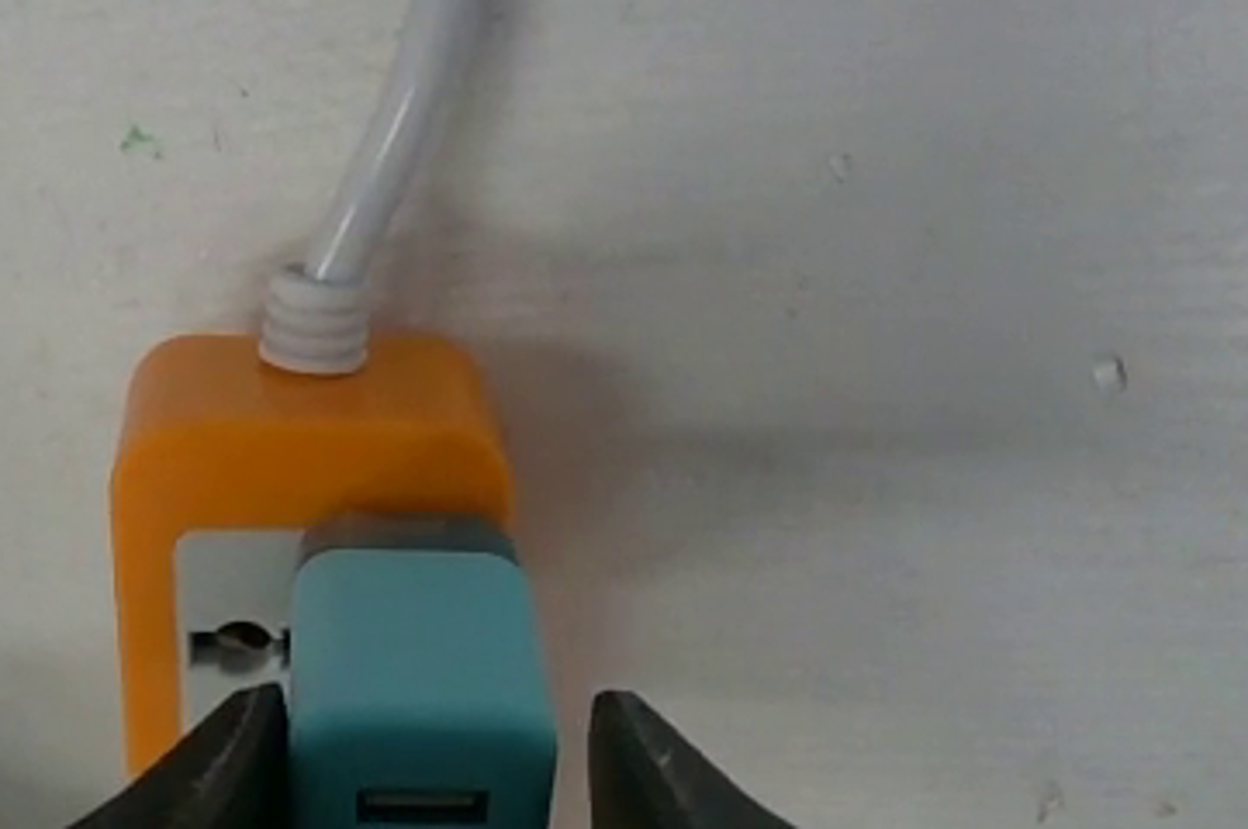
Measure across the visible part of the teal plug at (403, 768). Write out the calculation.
True size: about 2.4 cm
Opposite edges: (293, 767), (552, 770)
Size in pixels = sqrt((552 - 293)^2 + (770 - 767)^2) = 259 px
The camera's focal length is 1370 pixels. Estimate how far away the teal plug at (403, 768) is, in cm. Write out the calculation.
Depth = focal length * true size / size in pixels = 1370 * 2.4 / 259 = 12.7 cm
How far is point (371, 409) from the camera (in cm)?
16.2
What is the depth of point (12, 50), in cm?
18.7
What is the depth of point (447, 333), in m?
0.188
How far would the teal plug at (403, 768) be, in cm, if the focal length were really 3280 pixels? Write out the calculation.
Depth = focal length * true size / size in pixels = 3280 * 2.4 / 259 = 30.4 cm
